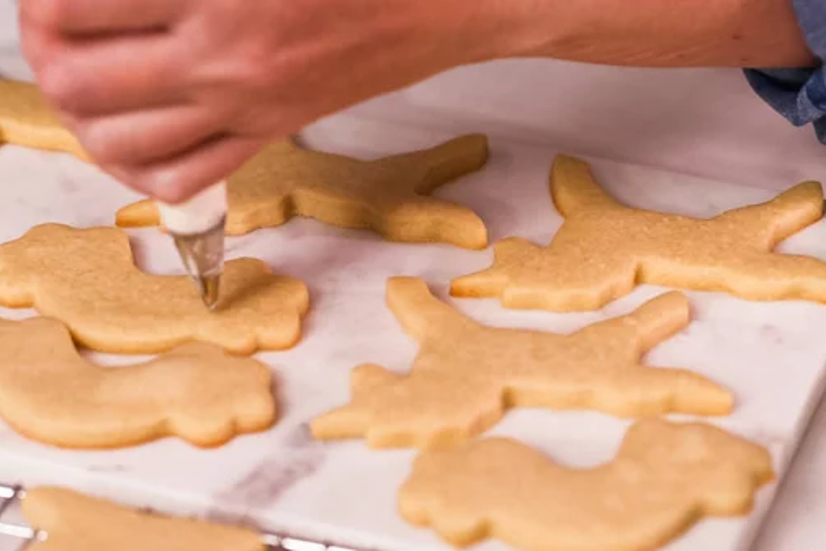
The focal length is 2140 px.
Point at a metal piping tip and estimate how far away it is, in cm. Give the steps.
Location: (203, 260)
Edge pixels: (200, 234), (210, 309)
Size in pixels = √((210 − 200)² + (309 − 234)²) = 76 px
Physical size ≈ 2.1 cm
Depth = focal length × physical size ÷ size in pixels = 2140 × 2.1 ÷ 76 = 59.1 cm
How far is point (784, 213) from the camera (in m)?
0.64
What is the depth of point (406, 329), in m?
0.60
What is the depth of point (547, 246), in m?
0.64
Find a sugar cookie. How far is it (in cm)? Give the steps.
Location: (514, 373)
Edge pixels: (311, 425), (730, 393)
Size in pixels = √((730 − 311)² + (425 − 393)²) = 420 px
Physical size ≈ 11.3 cm
Depth = focal length × physical size ÷ size in pixels = 2140 × 11.3 ÷ 420 = 57.6 cm
